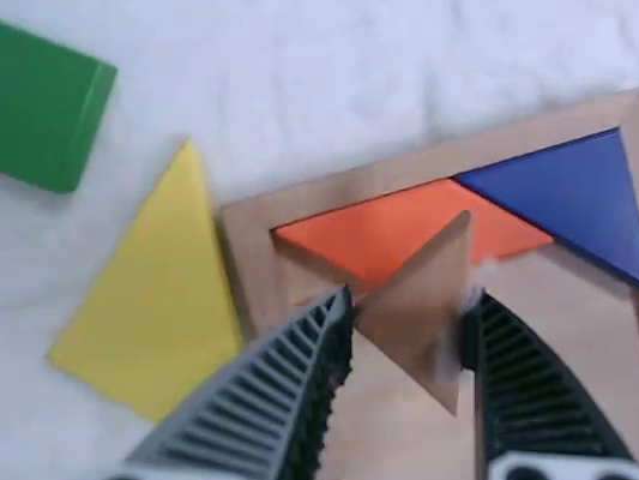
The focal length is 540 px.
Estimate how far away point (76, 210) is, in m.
0.144
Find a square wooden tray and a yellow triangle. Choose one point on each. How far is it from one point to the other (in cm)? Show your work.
Square wooden tray: at (272, 281), depth ≈ 14.3 cm
Yellow triangle: at (152, 327), depth ≈ 14.0 cm
Difference across the image ≈ 3.2 cm
Depth difference = 14.3 - 14.0 = 0.3 cm
Straight-line distance = sqrt(difference across the image^2 + depth difference^2) = sqrt(3.2^2 + 0.3^2) = 3.2 cm
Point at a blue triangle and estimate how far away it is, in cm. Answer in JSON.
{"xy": [571, 189], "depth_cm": 14.3}
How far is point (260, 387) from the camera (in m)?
0.096
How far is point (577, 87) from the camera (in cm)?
14.6
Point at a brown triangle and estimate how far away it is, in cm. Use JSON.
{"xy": [409, 317], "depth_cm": 11.9}
